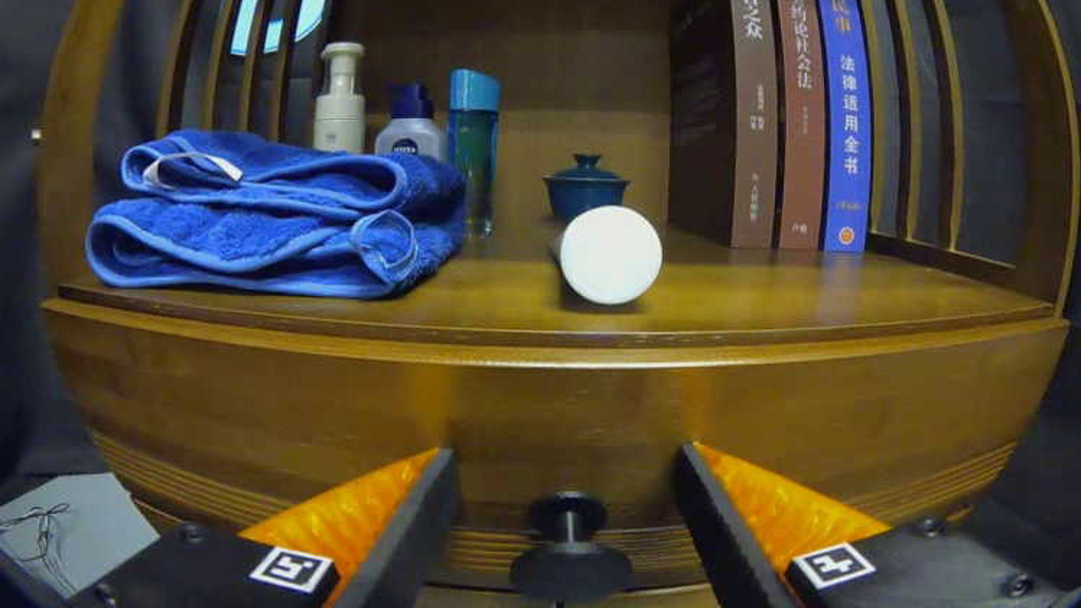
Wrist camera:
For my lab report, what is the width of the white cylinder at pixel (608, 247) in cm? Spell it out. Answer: Four centimetres
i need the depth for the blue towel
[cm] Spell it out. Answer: Seventeen centimetres
